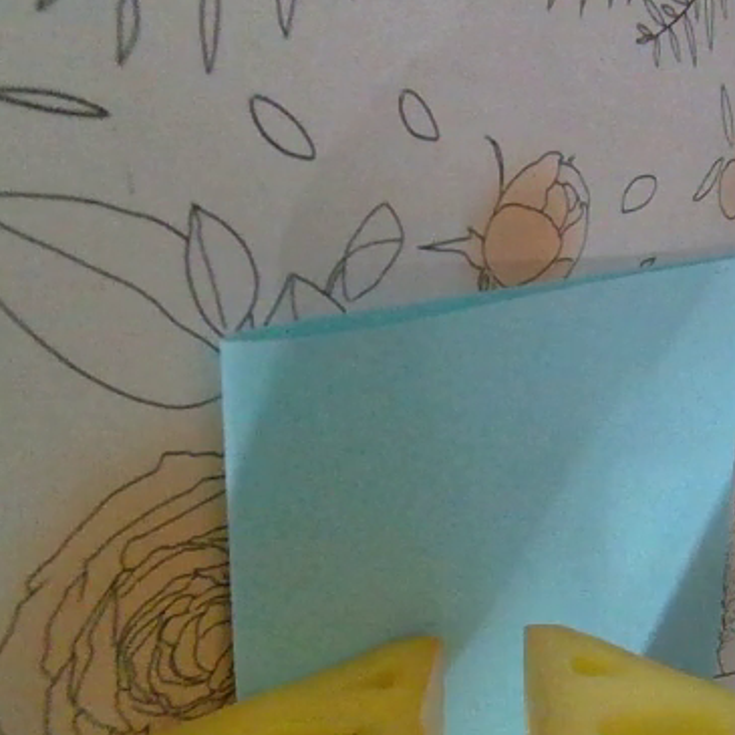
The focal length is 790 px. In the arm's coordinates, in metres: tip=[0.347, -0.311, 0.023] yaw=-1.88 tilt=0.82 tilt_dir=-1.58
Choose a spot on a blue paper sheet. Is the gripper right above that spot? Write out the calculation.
Blue paper sheet: pixel (478, 468)
Spot straight below the gripper: (455, 650)
Gap right in the image ~ 0.004 m
Gap up in the image ~ 0.023 m
Image right, in the arm's axes = (cos(yaw), sin(yaw)) = (cos(-1.88), sin(-1.88)) = (-0.304, -0.953)
Image up, in the arm's axes = (-sin(yaw), cos(yaw)) = (0.953, -0.304)
Move = gap right * image right + gap up * image up = 0.004 * (-0.304, -0.953) + 0.023 * (0.953, -0.304) = (0.021, -0.011) m
New position = tip + move = (0.347, -0.311) + (0.021, -0.011) = (0.368, -0.322) m
Length of the move = sqrt(0.021**2 + (-0.011)**2) = 0.024 m
Lined up (within 0.02 m)? 0.024 >= 0.02, so no
